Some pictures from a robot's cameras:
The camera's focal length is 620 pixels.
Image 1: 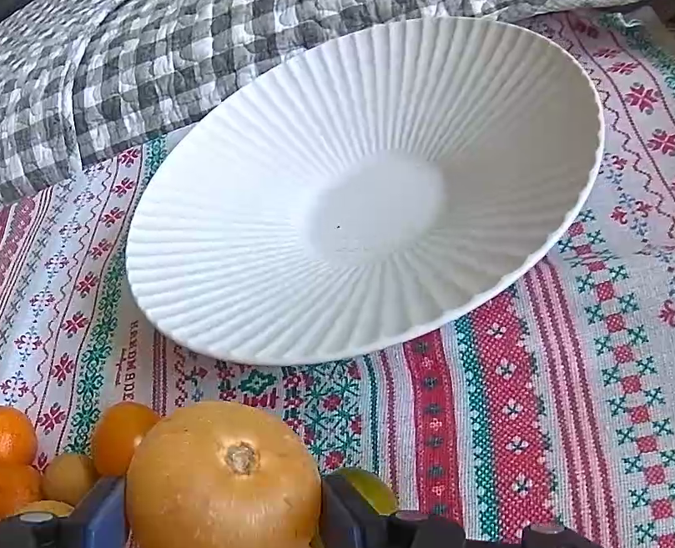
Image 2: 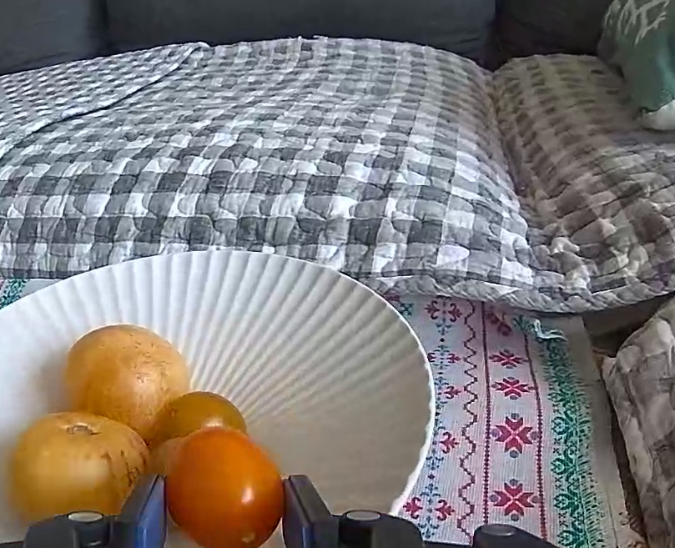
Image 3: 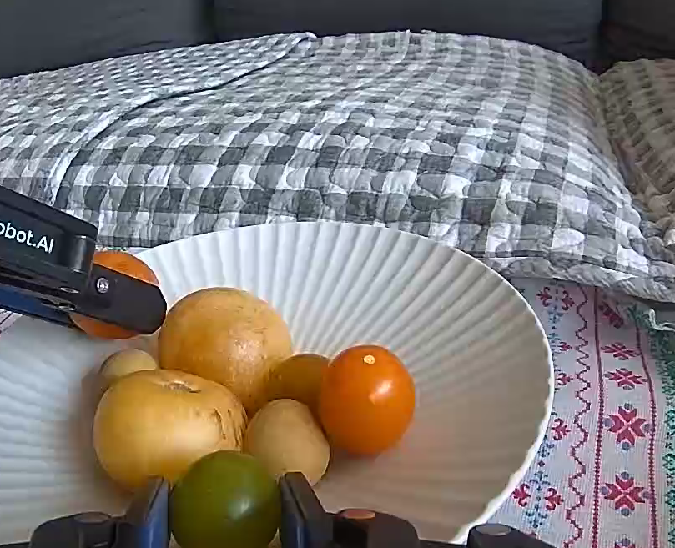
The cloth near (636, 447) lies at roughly 20.1 cm from the camera.
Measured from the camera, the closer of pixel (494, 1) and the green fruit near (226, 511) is the green fruit near (226, 511).
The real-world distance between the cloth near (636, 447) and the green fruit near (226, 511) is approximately 15.4 cm.
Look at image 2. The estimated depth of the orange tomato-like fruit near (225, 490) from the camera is 13.4 cm.
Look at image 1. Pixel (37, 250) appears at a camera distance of 37.7 cm.
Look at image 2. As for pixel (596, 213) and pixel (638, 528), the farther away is pixel (596, 213).
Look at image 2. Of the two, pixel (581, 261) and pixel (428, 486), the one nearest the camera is pixel (428, 486).
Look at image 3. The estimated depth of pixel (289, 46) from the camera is 71.6 cm.
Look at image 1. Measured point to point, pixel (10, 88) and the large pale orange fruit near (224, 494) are 46.2 cm apart.
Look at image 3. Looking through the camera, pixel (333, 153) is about 34.6 cm away.
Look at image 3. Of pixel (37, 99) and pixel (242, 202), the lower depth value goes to pixel (242, 202).
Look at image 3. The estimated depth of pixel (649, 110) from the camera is 48.9 cm.
